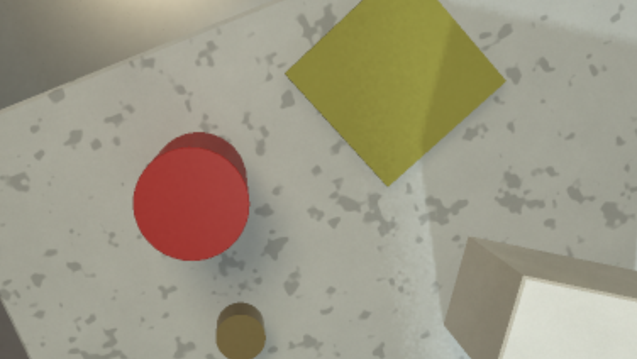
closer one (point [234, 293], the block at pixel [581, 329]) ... block at pixel [581, 329]
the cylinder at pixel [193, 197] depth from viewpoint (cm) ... 23.7
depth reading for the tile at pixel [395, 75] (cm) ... 29.1
